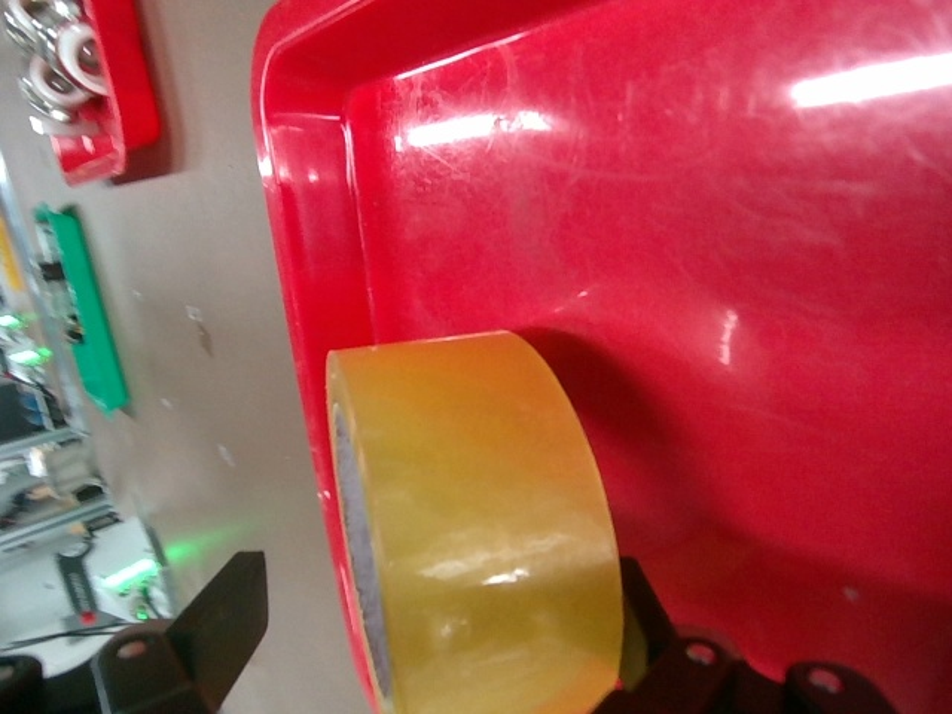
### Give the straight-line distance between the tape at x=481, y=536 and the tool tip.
59 millimeters.

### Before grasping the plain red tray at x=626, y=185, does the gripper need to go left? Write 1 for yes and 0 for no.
0

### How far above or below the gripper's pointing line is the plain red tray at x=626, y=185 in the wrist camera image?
Up 104 millimeters.

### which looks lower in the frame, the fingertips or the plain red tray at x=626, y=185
The fingertips.

